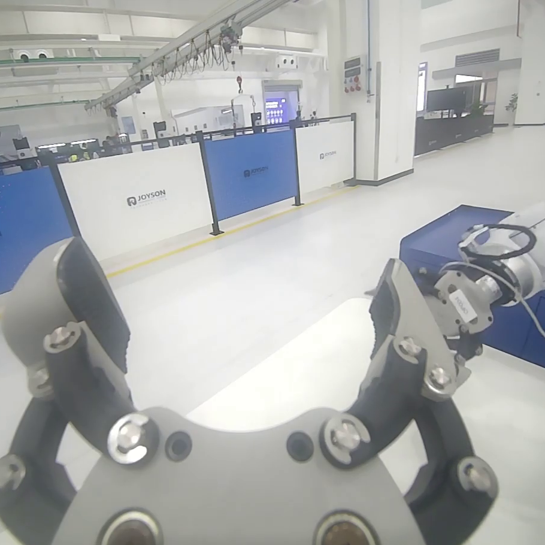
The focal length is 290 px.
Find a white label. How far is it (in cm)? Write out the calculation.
Location: (459, 299)
Edges: (454, 292), (471, 320)
Apparent size = √((471 - 454)² + (320 - 292)²) = 33 px
True size ≈ 3.6 cm
Depth = focal length × true size / apparent size = 290 × 3.6 / 33 = 31.6 cm
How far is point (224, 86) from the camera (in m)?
5.602
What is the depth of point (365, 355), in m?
0.618
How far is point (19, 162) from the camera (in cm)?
231.8
